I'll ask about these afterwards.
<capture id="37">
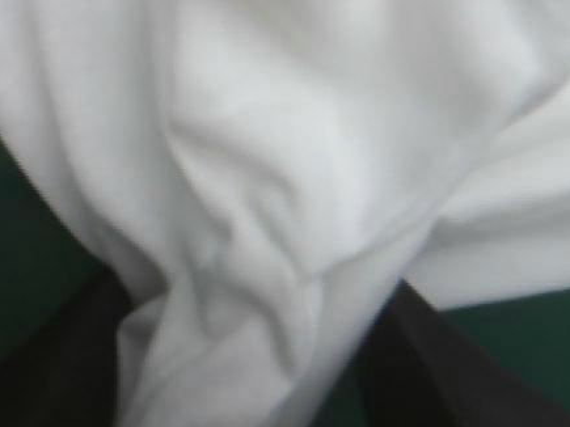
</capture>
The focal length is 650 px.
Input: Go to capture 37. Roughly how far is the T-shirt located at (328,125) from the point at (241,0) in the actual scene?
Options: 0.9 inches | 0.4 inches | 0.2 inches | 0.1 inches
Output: 0.9 inches
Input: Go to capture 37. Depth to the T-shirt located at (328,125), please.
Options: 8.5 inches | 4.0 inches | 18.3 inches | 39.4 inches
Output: 4.0 inches
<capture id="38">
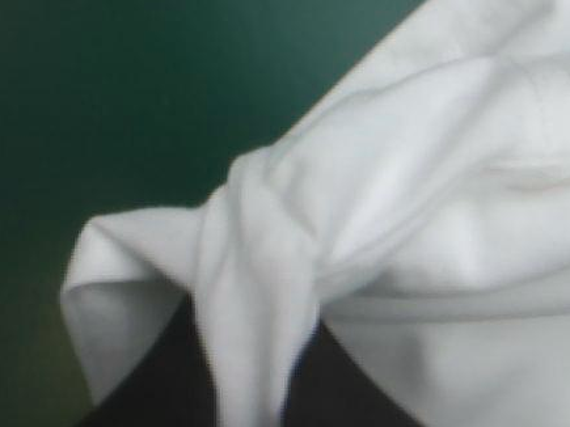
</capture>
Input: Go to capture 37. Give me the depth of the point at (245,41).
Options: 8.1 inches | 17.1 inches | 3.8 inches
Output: 3.8 inches
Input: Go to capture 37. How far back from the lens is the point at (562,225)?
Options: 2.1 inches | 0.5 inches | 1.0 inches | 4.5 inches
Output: 4.5 inches
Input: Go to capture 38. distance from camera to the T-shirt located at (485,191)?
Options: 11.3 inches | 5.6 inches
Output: 5.6 inches
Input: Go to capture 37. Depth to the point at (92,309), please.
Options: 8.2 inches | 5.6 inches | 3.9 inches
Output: 3.9 inches
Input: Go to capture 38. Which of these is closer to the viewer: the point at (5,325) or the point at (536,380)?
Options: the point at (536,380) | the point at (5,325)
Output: the point at (536,380)
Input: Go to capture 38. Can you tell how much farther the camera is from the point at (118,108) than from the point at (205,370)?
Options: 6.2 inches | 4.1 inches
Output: 4.1 inches
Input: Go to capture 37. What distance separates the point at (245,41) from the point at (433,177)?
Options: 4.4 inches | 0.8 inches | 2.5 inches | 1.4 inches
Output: 1.4 inches
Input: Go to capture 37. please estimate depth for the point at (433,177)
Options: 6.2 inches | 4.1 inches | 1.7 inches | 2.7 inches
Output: 4.1 inches
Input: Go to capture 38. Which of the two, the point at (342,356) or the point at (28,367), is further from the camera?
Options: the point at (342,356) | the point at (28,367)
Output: the point at (28,367)
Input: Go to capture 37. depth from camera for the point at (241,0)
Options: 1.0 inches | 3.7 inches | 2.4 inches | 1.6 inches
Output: 3.7 inches
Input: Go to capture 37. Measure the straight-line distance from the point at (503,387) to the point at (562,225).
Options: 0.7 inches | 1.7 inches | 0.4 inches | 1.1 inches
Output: 1.7 inches
